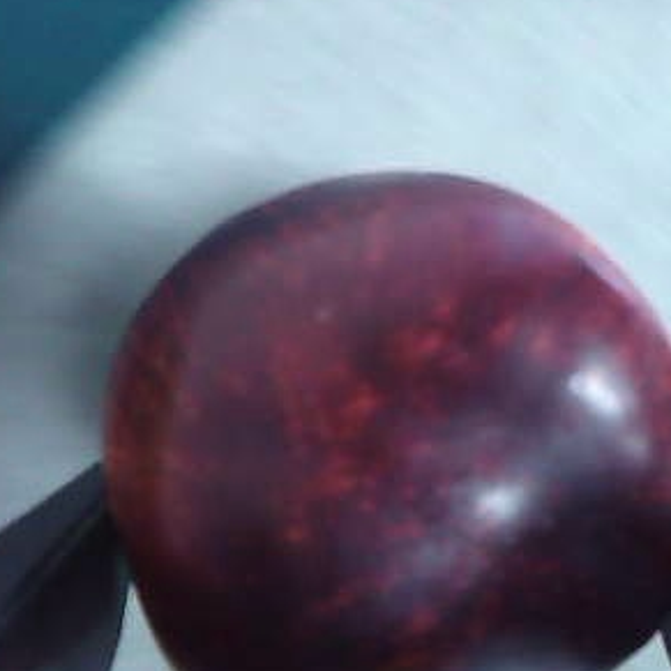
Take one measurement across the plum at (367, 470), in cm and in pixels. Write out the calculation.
Real size: about 5.1 cm
Edge pixels: (134, 574), (670, 337)
Size in pixels = sqrt((670 - 134)^2 + (574 - 337)^2) = 586 px
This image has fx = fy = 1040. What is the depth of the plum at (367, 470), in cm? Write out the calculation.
Depth = focal length * real size / size in pixels = 1040 * 5.1 / 586 = 9.1 cm
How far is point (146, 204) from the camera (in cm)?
32.7
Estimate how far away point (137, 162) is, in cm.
33.1
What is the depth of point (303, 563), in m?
0.082
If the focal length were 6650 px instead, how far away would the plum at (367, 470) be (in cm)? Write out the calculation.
Depth = focal length * real size / size in pixels = 6650 * 5.1 / 586 = 57.9 cm
